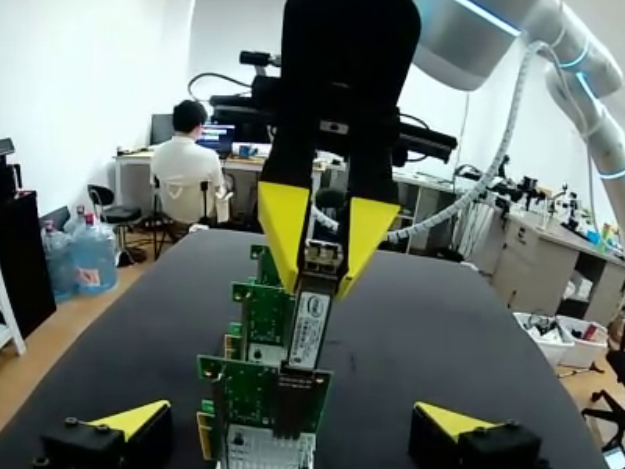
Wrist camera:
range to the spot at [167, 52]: 2788 mm
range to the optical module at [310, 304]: 131 mm
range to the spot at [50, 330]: 1277 mm
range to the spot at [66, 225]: 1749 mm
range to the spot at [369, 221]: 164 mm
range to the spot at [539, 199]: 1864 mm
